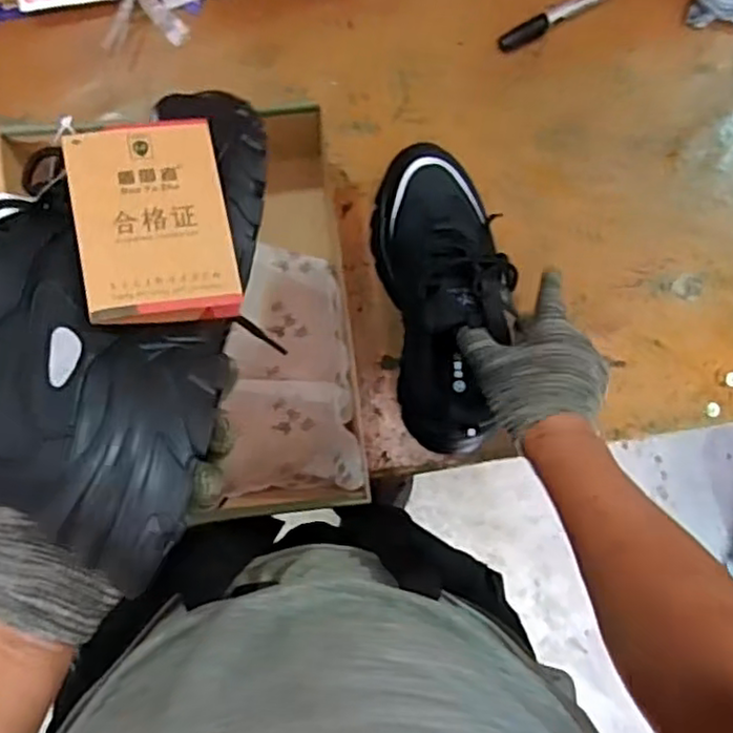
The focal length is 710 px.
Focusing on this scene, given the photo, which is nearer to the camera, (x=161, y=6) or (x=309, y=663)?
(x=309, y=663)

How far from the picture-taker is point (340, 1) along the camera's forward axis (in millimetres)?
706

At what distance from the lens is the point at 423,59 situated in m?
0.707

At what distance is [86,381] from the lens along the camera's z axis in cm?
31.5

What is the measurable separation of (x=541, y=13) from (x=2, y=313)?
626 mm

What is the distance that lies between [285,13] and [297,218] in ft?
0.671

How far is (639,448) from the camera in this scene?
61.42 inches

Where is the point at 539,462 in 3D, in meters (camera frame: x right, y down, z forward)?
(0.129, 0.072, 0.524)

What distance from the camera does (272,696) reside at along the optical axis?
31.6 centimetres

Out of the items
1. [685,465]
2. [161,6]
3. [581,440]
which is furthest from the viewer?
[685,465]

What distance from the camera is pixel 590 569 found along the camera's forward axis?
0.471m

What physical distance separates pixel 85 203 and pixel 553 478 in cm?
35.9

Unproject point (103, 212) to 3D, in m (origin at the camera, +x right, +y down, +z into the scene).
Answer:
(-0.121, -0.071, 0.331)

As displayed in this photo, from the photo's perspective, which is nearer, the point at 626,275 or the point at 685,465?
the point at 626,275

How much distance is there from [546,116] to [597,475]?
0.403 meters

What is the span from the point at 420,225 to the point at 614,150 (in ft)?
0.809

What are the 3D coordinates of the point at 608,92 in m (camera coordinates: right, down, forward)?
(0.247, -0.278, 0.721)

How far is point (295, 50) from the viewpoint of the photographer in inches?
27.65

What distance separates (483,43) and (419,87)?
7.9 centimetres

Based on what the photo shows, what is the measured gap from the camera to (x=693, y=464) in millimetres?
1508

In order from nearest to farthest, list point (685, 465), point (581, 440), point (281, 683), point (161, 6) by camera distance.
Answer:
point (281, 683) < point (581, 440) < point (161, 6) < point (685, 465)

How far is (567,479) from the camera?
1.627ft

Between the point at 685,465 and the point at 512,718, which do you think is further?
the point at 685,465
